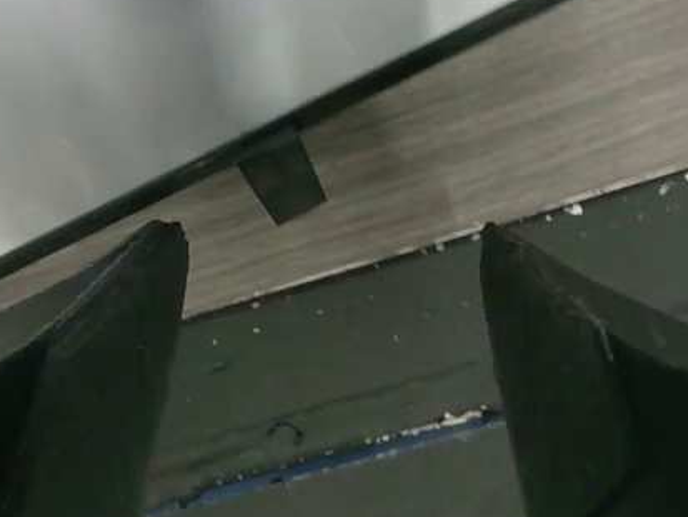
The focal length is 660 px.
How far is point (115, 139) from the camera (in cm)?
12.4
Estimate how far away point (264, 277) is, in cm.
17.6
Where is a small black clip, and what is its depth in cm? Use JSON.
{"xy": [284, 175], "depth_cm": 13.9}
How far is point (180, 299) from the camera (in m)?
0.151
